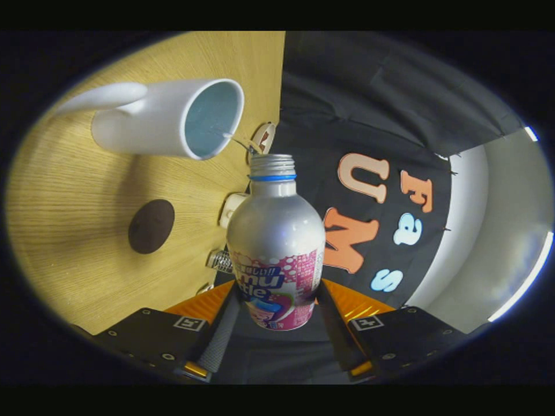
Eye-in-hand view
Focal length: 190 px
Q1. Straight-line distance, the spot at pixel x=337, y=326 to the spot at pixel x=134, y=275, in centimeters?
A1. Somewhere around 31.3 centimeters.

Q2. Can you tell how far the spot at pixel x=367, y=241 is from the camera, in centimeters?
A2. 78.4 centimeters, roughly.

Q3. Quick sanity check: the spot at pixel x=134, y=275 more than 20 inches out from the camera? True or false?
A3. False.

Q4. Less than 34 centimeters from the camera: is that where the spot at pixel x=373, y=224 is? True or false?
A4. False.

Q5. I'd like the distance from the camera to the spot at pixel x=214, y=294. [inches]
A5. I'd say 4.5 inches.

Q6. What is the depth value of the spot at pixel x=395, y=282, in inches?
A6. Approximately 29.4 inches.

